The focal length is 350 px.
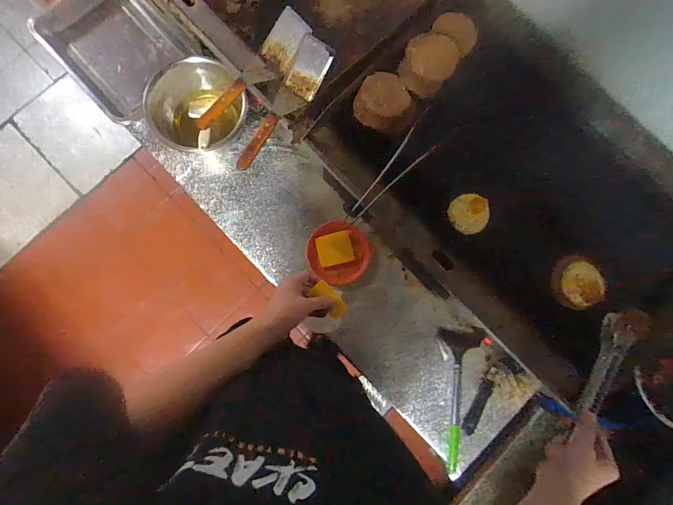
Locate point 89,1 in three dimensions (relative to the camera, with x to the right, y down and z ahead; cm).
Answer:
(-61.2, -62.2, 85.4)

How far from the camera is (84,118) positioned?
5.374 ft

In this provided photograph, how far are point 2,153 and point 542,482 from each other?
2.354 meters

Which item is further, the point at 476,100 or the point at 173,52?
the point at 173,52

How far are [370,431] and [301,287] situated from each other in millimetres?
271

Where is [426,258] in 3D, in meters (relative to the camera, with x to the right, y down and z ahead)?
(0.193, 0.012, 0.739)

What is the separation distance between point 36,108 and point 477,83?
196.1 cm

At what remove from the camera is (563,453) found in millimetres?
547

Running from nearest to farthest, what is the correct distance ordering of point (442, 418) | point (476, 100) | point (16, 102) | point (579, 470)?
point (579, 470) < point (476, 100) < point (442, 418) < point (16, 102)

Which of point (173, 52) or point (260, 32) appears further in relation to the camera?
point (173, 52)

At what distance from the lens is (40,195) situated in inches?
63.95

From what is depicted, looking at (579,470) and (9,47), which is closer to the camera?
(579,470)

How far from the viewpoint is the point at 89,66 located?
0.840 m

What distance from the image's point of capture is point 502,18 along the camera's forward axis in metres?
0.628

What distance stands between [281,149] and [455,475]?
0.870 metres

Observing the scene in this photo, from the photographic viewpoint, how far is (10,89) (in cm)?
162.8

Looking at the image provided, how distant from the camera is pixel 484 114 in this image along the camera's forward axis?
0.688 metres

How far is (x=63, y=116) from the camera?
162.7 cm

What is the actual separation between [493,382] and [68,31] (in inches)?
52.27

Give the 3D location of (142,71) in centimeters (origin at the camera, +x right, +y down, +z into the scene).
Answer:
(-48.3, -45.1, 85.9)

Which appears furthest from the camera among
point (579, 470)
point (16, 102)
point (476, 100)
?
point (16, 102)

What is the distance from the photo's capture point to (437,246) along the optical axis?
714 millimetres

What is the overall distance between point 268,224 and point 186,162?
9.75 inches
